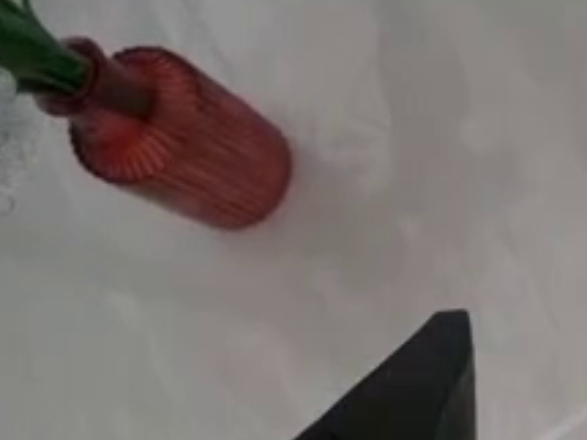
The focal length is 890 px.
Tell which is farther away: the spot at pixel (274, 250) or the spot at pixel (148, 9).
The spot at pixel (148, 9), I'd say.
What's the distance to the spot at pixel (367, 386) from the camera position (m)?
Roughly 0.083 m from the viewpoint.
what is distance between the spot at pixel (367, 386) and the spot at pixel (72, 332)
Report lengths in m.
roughly 0.408 m
